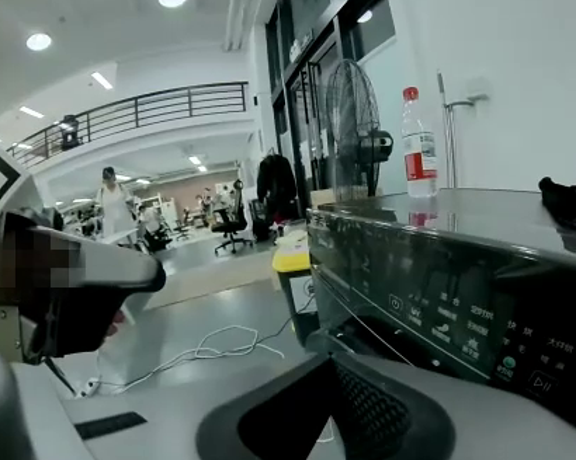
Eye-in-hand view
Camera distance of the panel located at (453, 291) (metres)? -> 0.113
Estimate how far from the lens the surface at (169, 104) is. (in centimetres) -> 446.0
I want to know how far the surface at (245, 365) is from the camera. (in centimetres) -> 105.8
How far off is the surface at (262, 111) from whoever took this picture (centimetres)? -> 404.6
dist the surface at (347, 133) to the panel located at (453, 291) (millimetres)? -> 1033
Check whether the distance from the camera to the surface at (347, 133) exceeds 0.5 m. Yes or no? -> Yes.
